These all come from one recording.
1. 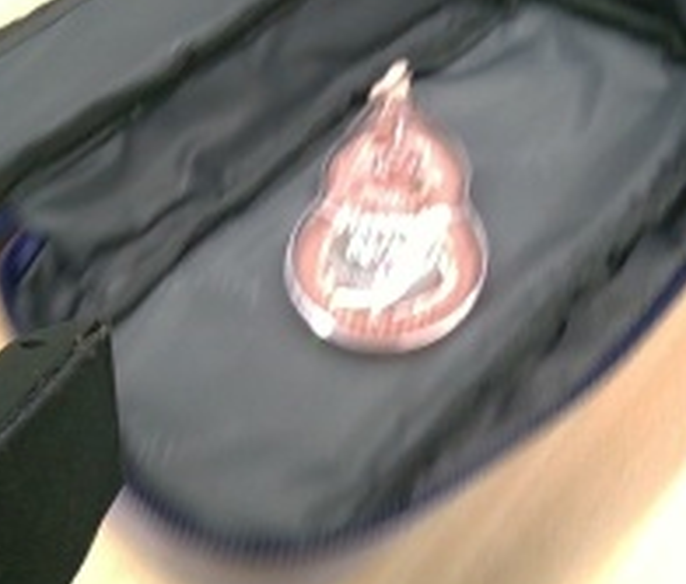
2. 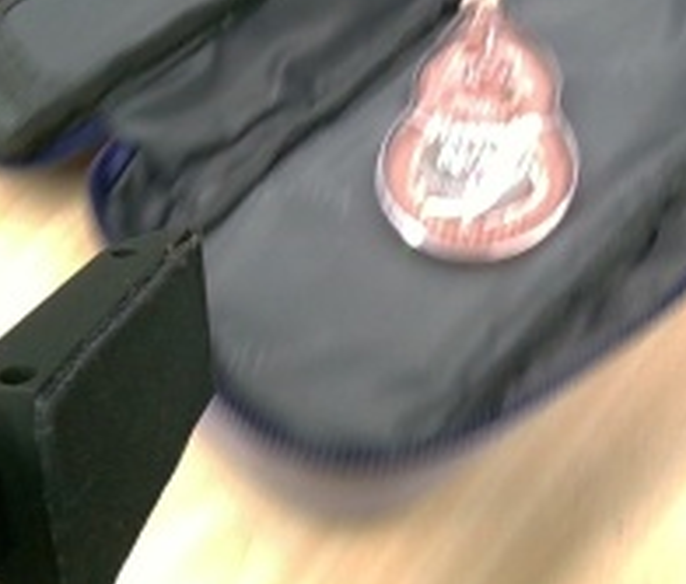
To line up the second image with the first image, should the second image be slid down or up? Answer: down
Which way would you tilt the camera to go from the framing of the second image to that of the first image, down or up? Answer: up
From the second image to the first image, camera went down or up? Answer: up
